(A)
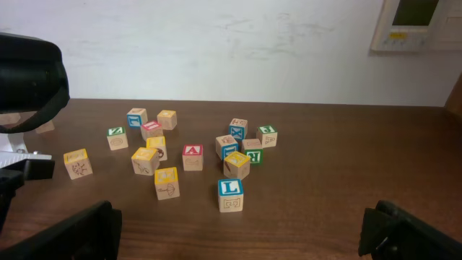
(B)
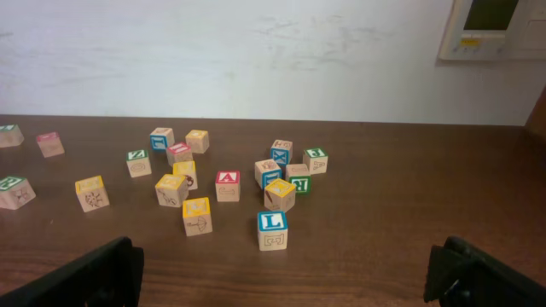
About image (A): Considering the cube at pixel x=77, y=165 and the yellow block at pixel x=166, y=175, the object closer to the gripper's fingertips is the yellow block.
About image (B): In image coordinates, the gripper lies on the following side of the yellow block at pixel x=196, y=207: right.
